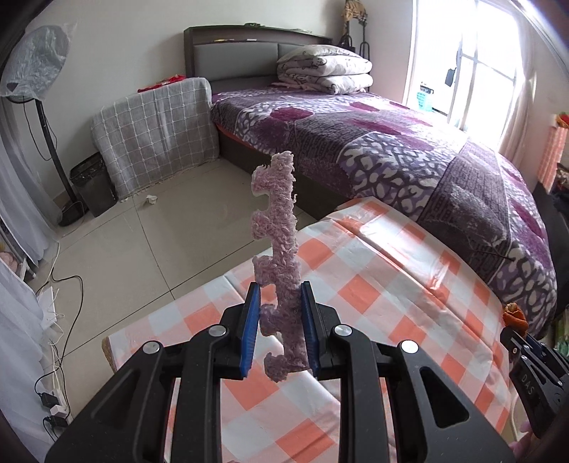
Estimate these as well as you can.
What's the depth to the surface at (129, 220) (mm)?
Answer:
846 mm
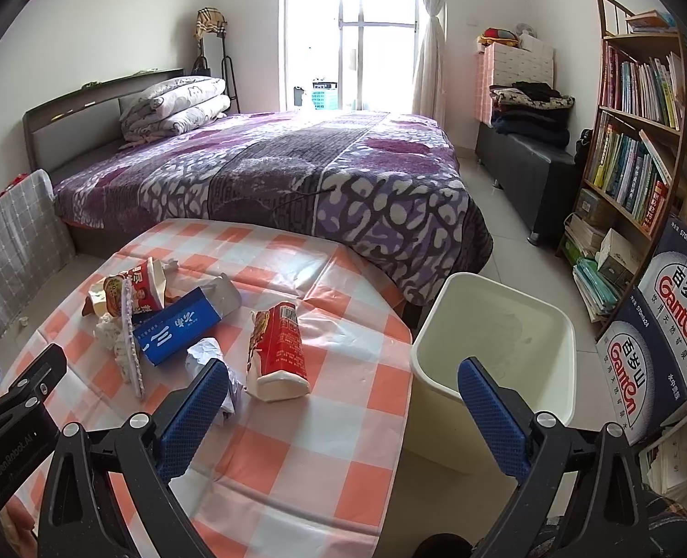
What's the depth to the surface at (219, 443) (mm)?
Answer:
213 mm
